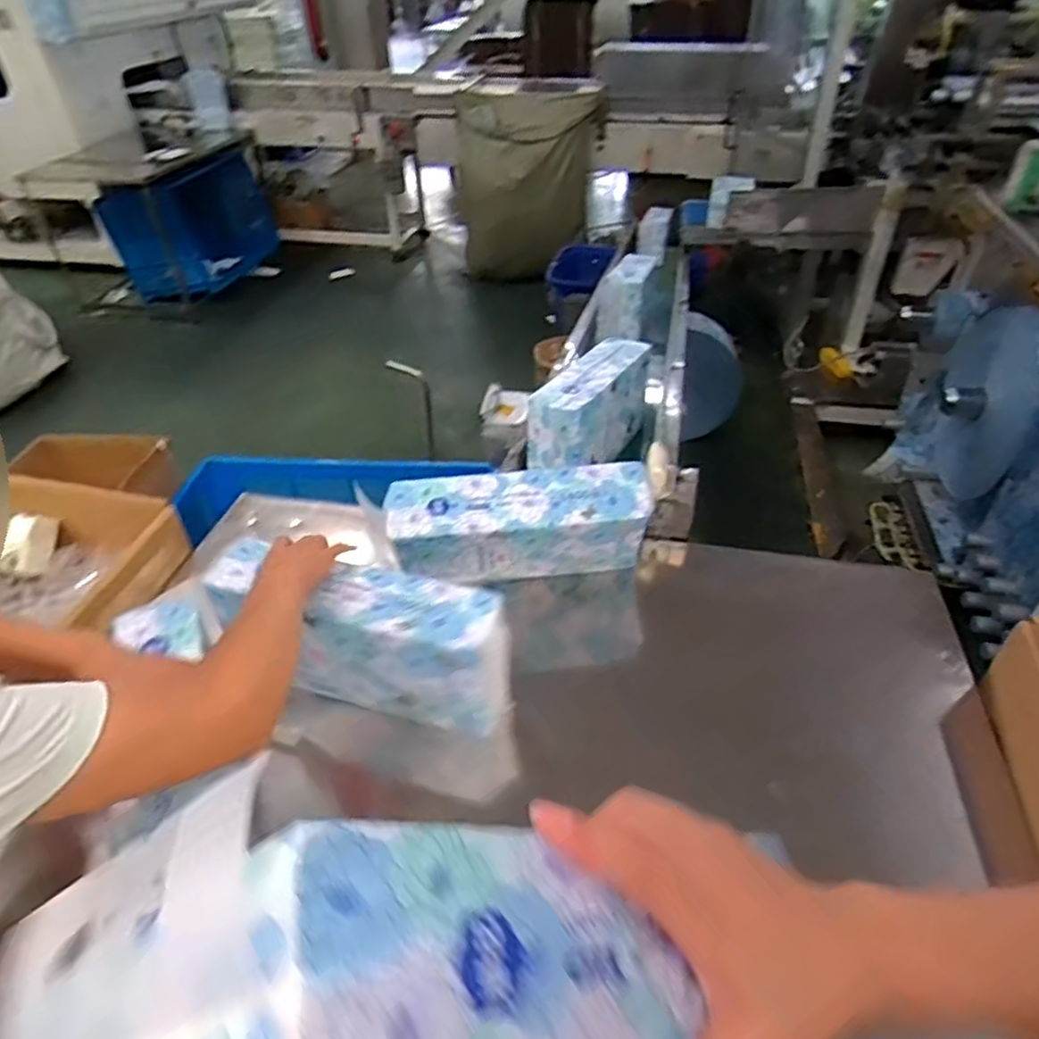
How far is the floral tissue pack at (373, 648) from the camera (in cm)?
82.4
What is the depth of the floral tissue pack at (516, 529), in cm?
94.3
